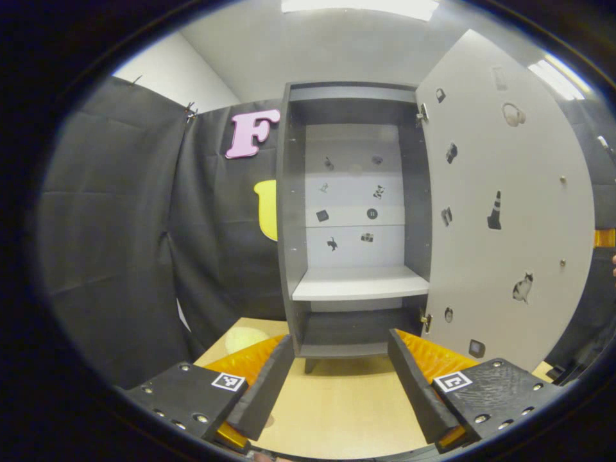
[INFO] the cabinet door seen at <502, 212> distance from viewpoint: 18.5 centimetres
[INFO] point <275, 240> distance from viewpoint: 90.7 centimetres
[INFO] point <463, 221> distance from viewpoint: 29.0 centimetres
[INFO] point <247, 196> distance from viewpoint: 92.8 centimetres
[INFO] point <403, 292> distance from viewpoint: 44.8 centimetres
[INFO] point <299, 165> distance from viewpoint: 63.3 centimetres
